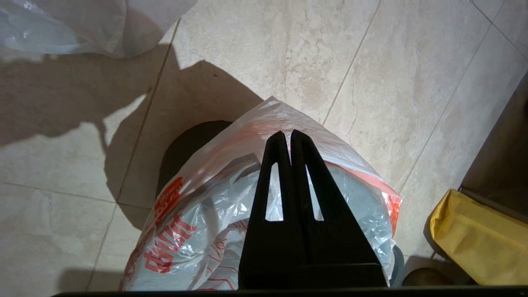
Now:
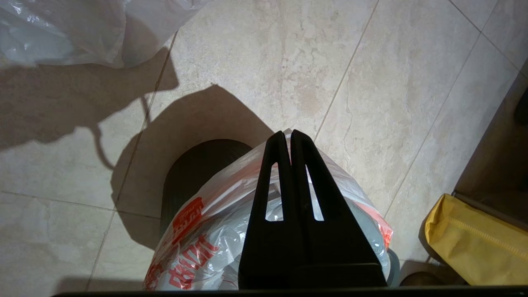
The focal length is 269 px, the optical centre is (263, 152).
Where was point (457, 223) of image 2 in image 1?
[463, 219]
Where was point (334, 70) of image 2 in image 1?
[340, 61]
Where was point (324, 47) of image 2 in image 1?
[330, 38]
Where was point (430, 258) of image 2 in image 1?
[435, 254]
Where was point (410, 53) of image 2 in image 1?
[418, 45]
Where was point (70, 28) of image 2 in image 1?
[69, 16]
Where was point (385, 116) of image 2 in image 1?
[391, 109]
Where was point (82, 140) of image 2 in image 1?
[84, 132]
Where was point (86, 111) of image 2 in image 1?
[87, 102]
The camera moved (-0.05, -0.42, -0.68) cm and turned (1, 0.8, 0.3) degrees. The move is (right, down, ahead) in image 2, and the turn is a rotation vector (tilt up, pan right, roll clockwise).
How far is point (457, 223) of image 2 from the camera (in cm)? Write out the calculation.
Same point in image 1: (463, 219)
Lens distortion: small
Corrected for the turn = (463, 219) rotated by (-1, -0.8, -0.3) degrees = (458, 222)
Parallax in x = 458 − 457 = 1 px, too small to triangulate
Estimated depth ≈ 68.9 cm
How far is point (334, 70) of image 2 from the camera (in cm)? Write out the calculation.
Same point in image 1: (340, 61)
Lens distortion: small
Corrected for the turn = (340, 61) rotated by (-1, -0.8, -0.3) degrees = (335, 66)
Parallax in y = 66 − 70 = -4 px, too small to triangulate
Estimated depth ≈ 50.2 cm
